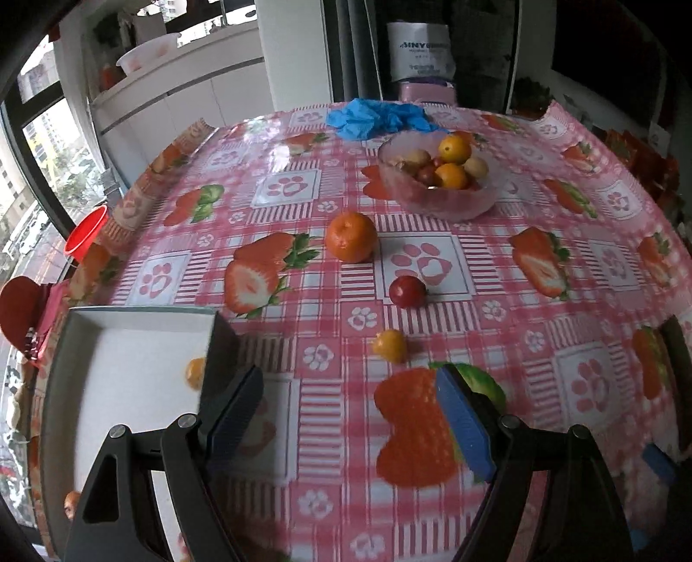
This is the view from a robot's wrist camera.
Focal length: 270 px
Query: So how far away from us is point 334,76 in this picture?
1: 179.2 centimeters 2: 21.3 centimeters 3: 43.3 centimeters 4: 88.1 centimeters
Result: 4
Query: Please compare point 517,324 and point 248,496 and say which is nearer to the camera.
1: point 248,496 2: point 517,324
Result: 1
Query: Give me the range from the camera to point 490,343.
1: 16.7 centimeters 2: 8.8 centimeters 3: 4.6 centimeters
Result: 1
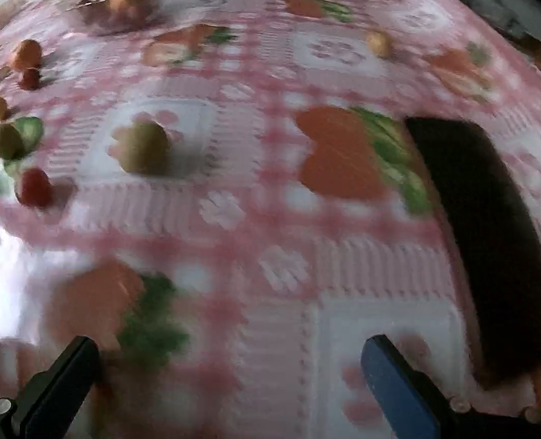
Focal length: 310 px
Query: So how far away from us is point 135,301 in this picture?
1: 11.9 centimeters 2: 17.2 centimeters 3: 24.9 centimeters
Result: 1
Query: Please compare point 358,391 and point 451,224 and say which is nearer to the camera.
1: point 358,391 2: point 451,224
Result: 1
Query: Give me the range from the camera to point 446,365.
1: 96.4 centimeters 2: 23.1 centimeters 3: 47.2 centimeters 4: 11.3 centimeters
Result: 4
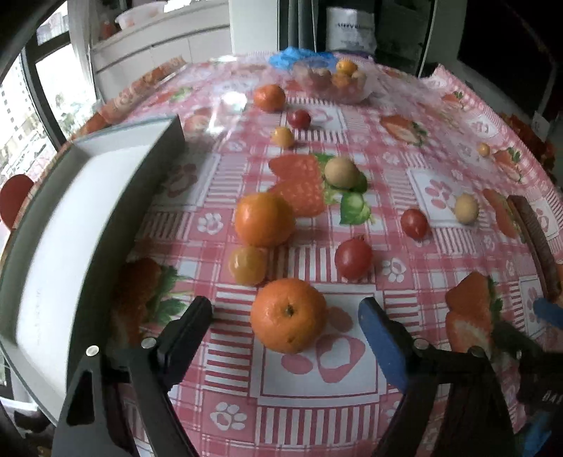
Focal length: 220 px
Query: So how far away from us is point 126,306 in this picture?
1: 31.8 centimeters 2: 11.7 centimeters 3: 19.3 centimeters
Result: 2
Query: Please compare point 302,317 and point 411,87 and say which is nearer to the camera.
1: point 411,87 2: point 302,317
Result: 2
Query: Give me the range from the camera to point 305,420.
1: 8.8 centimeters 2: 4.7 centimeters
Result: 1
